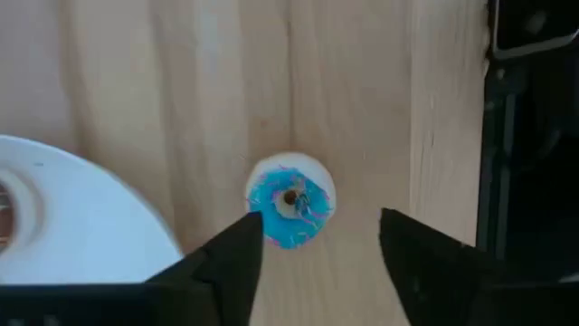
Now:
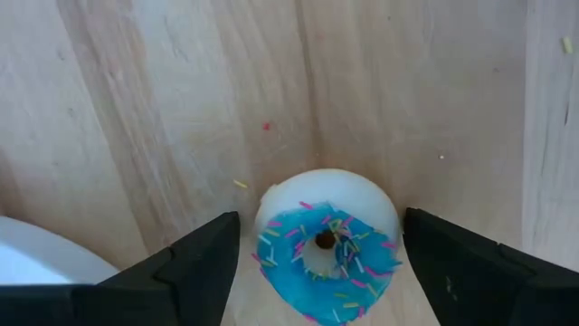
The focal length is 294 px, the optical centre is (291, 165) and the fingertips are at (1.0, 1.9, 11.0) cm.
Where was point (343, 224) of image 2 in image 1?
[301, 182]
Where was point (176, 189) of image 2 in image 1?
[201, 158]
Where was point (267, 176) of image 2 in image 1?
[258, 152]
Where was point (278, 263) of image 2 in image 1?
[261, 202]
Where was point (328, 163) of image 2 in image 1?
[296, 147]
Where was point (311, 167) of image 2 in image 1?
[286, 149]
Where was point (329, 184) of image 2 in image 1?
[296, 159]
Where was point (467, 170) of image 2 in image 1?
[373, 167]
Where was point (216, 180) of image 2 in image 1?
[227, 155]
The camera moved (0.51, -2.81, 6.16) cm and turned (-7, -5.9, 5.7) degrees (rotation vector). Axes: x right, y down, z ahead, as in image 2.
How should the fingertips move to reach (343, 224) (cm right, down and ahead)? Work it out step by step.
Same point in image 1: (301, 182)
Lens distortion: small
Corrected for the turn = (301, 182) rotated by (7, 5.9, -5.7) degrees = (331, 143)
Disparity in y = 143 - 224 = -81 px
Pixels from centre = 143 - 165 = -22 px
Depth = (focal length × move down - pixels from centre × move ahead) / disparity = (294 × (-2.81) - (-22) × 6.16) / (-81) = (-826.14 - (-135.52)) / (-81) = -690.62 / (-81) = 8.5 cm
Right of the camera = (x - centre x) × depth / focal length = (343 - 291) × 8.5 / 294 = 1.5 cm
Down from the camera = (y - centre y) × depth / focal length = (224 - 165) × 8.5 / 294 = 1.7 cm
From the fingertips = (right, down, depth) - fingertips = (1.5, 1.7, 8.5) - (1.0, 1.9, 11.0) = (0.5, -0.2, -2.5) cm
Between the fingers? maybe
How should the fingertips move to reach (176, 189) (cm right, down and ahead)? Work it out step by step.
Same point in image 1: (201, 158)
Lens distortion: small
Corrected for the turn = (201, 158) rotated by (7, 5.9, -5.7) degrees = (231, 130)
Disparity in y = 130 - 189 = -59 px
Pixels from centre = 130 - 165 = -35 px
Depth = (focal length × move down - pixels from centre × move ahead) / disparity = (294 × (-2.81) - (-35) × 6.16) / (-59) = (-826.14 - (-215.6)) / (-59) = -610.54 / (-59) = 10.3 cm
Right of the camera = (x - centre x) × depth / focal length = (176 - 291) × 10.3 / 294 = -4.0 cm
Down from the camera = (y - centre y) × depth / focal length = (189 - 165) × 10.3 / 294 = 0.8 cm
From the fingertips = (right, down, depth) - fingertips = (-4.0, 0.8, 10.3) - (1.0, 1.9, 11.0) = (-5.0, -1.1, -0.7) cm
Between the fingers? no
